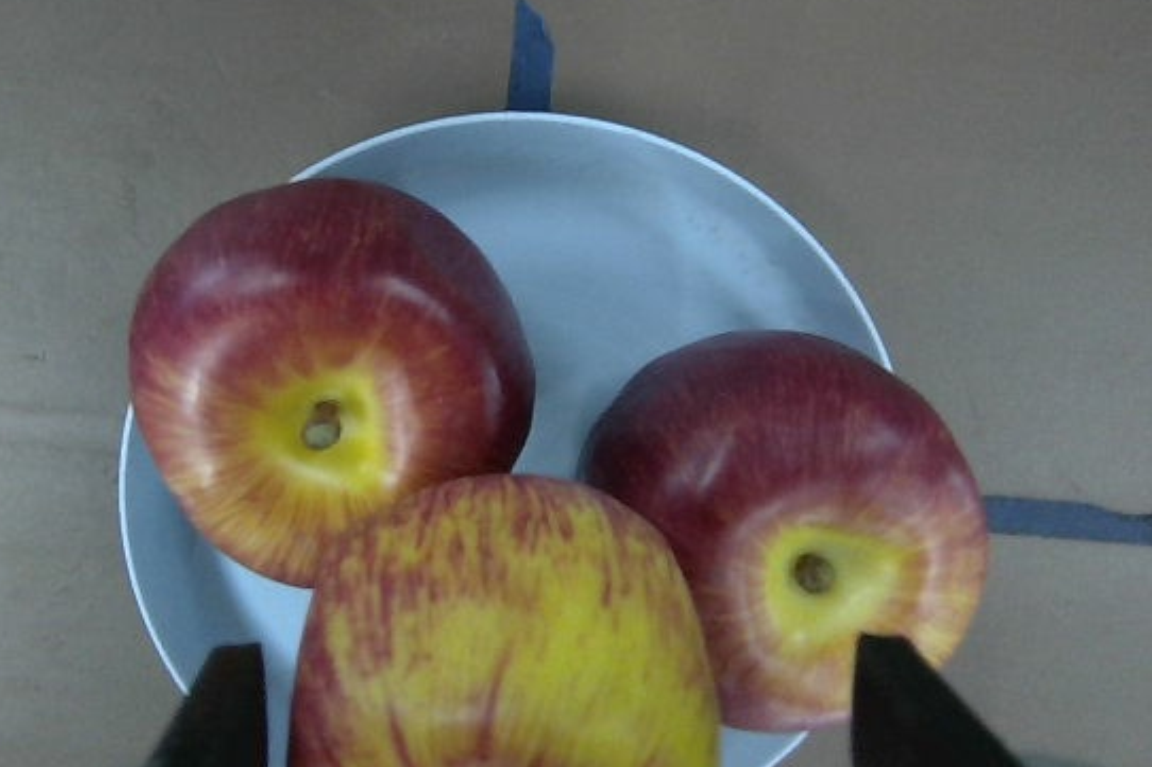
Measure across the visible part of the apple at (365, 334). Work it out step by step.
Actual size: about 7.0 cm
Opposite edges: (154, 459), (487, 263)
Size in pixels = sqrt((487 - 154)^2 + (459 - 263)^2) = 386 px
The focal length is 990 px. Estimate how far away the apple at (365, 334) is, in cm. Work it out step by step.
Depth = focal length * actual size / size in pixels = 990 * 7.0 / 386 = 18.0 cm
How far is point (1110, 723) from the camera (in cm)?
26.5
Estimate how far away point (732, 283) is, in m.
0.229
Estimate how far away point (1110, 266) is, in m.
0.237
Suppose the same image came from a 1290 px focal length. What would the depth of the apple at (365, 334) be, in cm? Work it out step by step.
Depth = focal length * actual size / size in pixels = 1290 * 7.0 / 386 = 23.4 cm
